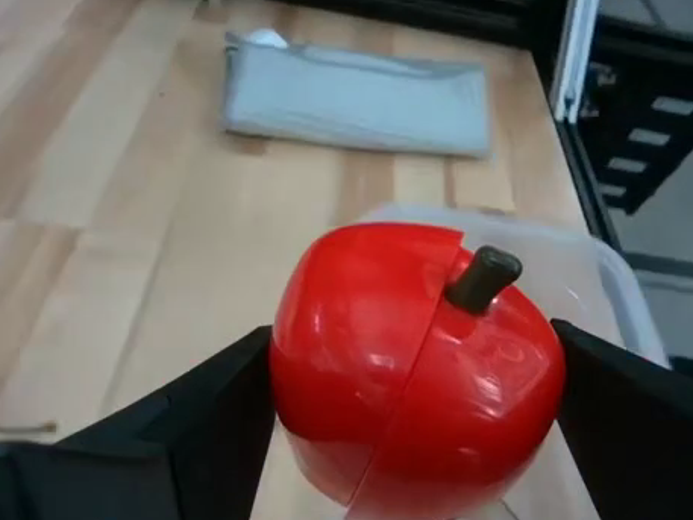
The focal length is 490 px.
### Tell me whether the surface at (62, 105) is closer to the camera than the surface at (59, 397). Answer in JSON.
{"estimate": false}

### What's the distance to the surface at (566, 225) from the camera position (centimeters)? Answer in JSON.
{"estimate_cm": 33.3}

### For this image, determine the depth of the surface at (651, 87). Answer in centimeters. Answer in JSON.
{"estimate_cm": 47.9}

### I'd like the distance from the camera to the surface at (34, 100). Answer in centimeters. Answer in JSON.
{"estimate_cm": 33.3}

